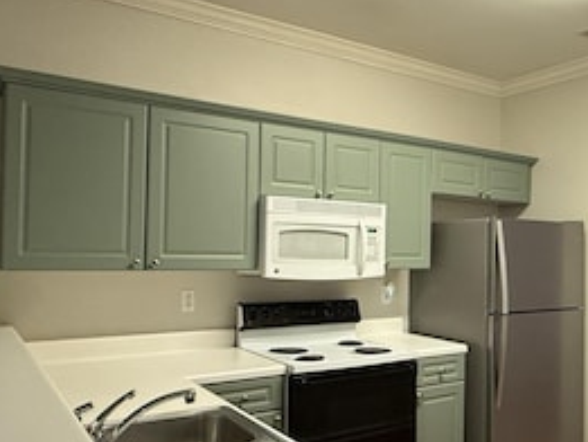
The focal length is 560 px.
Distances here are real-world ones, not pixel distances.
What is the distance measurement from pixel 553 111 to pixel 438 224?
46.9 inches

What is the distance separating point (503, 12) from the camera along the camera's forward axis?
287 centimetres

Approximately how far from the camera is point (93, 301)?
9.34ft

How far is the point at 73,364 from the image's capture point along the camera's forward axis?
107 inches

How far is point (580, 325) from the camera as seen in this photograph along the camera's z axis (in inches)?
131

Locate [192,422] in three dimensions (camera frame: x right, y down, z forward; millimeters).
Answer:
(-337, 725, 2058)

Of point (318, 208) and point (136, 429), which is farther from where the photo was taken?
point (318, 208)

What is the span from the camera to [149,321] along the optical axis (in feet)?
9.70

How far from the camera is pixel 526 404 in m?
3.09

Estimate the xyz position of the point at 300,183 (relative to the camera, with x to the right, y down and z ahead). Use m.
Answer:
(0.07, -0.19, 2.98)

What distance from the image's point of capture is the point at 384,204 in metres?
3.22

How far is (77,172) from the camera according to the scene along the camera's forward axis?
8.24 feet

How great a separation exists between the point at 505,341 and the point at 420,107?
5.52 ft

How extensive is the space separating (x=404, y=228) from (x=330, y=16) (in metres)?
1.26

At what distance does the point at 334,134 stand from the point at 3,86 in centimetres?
150

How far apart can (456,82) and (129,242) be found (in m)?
2.54

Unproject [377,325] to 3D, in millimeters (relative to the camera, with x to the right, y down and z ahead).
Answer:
(568, 677, 3541)

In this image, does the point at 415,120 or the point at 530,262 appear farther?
the point at 415,120

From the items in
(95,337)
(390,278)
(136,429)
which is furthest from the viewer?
(390,278)

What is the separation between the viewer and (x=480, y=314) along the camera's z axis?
312cm

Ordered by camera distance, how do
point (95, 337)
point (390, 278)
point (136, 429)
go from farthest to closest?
point (390, 278), point (95, 337), point (136, 429)

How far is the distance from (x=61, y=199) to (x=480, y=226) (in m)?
2.15

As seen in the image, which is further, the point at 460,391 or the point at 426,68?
the point at 426,68
